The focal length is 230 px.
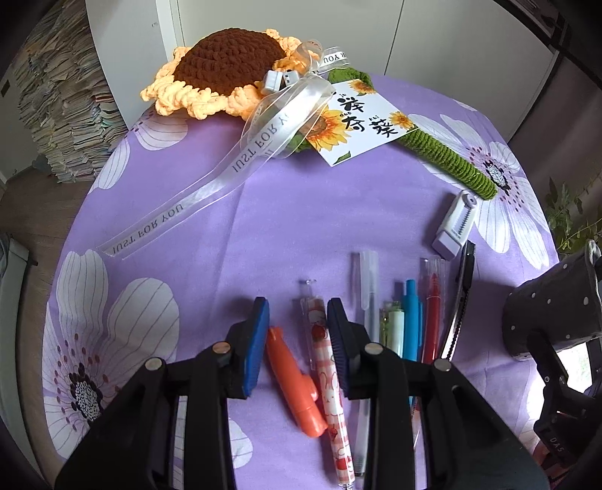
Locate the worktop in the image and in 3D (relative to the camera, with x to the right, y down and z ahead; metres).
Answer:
(301, 211), at (0.000, -0.024, 0.161)

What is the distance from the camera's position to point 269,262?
0.14 m

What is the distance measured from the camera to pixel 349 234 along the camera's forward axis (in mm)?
155

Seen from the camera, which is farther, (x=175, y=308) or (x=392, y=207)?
(x=392, y=207)

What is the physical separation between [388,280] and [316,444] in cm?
11.2

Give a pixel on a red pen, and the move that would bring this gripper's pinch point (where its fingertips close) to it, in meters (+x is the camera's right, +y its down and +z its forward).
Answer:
(433, 302), offset (0.085, 0.001, -0.001)

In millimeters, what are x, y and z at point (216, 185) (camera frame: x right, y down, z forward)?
(-67, -47, 167)

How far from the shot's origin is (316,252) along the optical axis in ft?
0.48

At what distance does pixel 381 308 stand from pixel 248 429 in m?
0.11

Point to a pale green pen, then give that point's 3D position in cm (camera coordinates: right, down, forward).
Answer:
[391, 328], at (5.2, 4.7, 12.1)

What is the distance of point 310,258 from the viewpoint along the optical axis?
14.5 centimetres

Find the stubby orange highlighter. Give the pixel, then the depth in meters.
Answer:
(294, 381), 0.104 meters

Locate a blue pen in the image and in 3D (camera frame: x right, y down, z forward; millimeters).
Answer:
(412, 320), at (66, 45, 122)

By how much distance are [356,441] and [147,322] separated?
147mm

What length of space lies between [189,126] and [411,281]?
9.96 inches

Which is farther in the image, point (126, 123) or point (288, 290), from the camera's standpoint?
point (126, 123)

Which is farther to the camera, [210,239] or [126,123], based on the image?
[126,123]

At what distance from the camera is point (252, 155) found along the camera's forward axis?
158 millimetres

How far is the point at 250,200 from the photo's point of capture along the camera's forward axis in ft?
0.53

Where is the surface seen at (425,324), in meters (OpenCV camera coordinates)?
(0.079, 0.050, 0.127)

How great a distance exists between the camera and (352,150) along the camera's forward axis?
6.35 inches

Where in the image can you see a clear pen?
(367,287)

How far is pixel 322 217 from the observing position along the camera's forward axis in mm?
160
